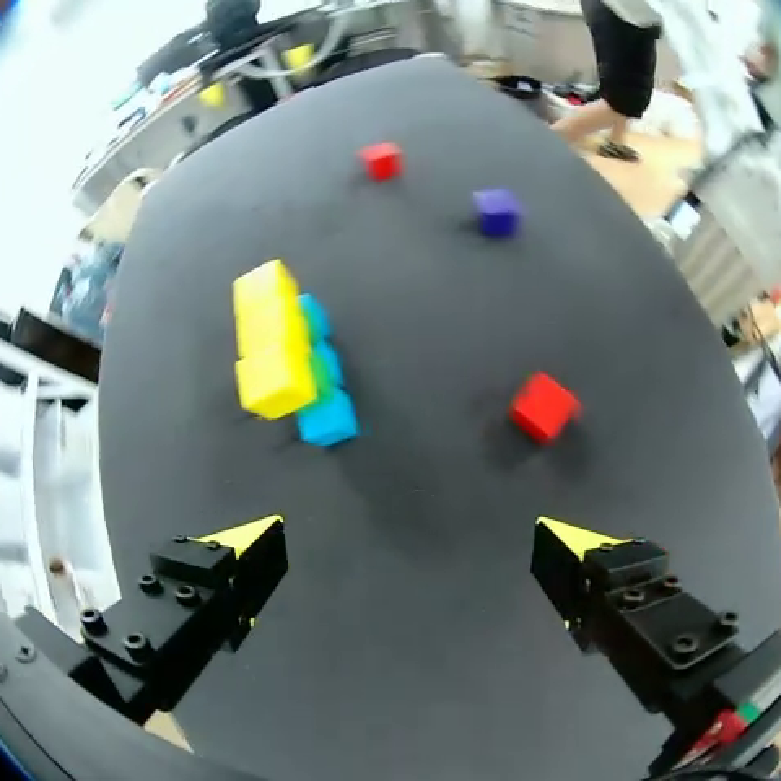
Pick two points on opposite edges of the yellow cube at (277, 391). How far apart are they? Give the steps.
Real span ~ 3.6 cm
Edges: (268, 349), (283, 415)
Span in pixels = sqrt((283 - 268)**2 + (415 - 349)**2) = 68 px
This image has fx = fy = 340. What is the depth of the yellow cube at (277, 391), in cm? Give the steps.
Distance = focal length * real span / span in pixels = 340 * 3.6 / 68 = 18.0 cm
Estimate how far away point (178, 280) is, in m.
0.345
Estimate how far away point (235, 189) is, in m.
0.380
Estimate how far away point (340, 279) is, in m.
0.289
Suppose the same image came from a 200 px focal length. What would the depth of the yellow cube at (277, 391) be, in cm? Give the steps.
Distance = focal length * real span / span in pixels = 200 * 3.6 / 68 = 10.6 cm
